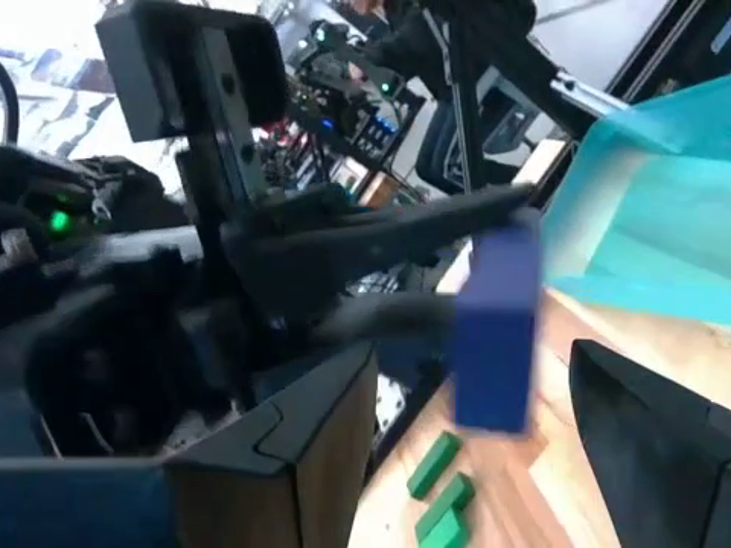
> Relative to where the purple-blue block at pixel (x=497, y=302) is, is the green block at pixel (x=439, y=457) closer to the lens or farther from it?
Farther.
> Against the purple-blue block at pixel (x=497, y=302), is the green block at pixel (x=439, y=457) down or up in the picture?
Down.
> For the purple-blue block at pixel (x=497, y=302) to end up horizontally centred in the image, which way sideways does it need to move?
Left.
